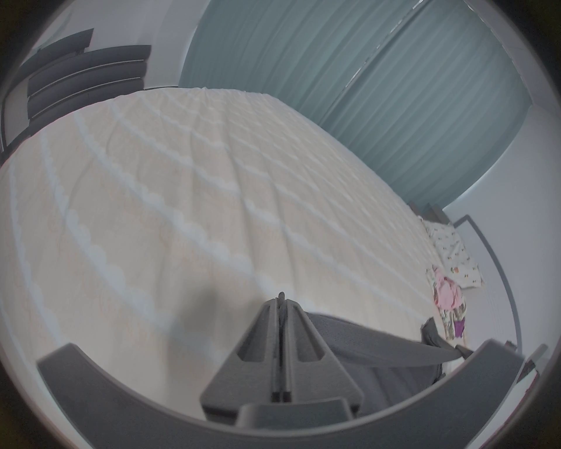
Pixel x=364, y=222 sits 34.2 centimeters from the camera.
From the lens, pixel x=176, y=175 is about 16.1 centimeters away.
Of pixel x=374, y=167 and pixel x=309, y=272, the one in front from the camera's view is pixel x=309, y=272.
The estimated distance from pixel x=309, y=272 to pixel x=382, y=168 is 153.9 centimeters.
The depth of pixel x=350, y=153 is 85.7 centimeters.
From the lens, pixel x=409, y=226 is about 65.1 centimeters away.
